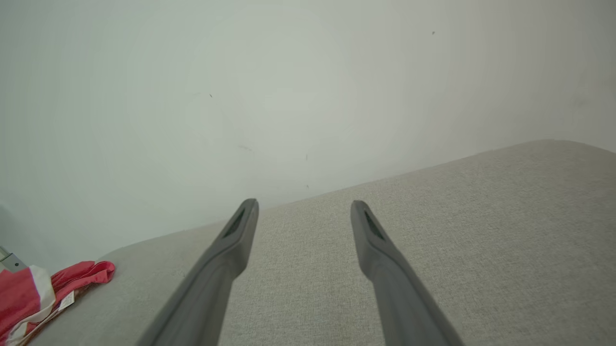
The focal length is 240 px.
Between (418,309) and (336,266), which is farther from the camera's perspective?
(336,266)

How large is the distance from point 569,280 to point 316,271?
0.22 meters

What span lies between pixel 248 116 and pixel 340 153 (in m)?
0.27

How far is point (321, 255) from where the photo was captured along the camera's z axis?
28.6cm

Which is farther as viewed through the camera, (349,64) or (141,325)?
(349,64)

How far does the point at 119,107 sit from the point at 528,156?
3.069 feet

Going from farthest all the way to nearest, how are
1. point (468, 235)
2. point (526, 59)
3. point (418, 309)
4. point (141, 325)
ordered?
1. point (526, 59)
2. point (141, 325)
3. point (468, 235)
4. point (418, 309)

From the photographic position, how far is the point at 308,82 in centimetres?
58.1

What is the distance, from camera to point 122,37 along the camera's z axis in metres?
0.57

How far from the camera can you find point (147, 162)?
723 millimetres

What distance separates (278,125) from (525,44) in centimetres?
60.5

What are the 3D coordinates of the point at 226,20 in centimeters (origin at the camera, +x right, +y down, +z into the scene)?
(-18.7, -39.5, 53.5)

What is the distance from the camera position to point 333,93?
0.59m

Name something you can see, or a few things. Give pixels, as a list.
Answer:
- garment (43,289)

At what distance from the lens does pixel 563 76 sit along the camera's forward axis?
52.1 cm

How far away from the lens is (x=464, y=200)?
0.29 meters

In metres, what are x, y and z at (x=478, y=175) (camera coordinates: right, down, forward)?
(0.246, -0.024, 0.334)

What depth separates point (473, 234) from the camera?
24.1 centimetres
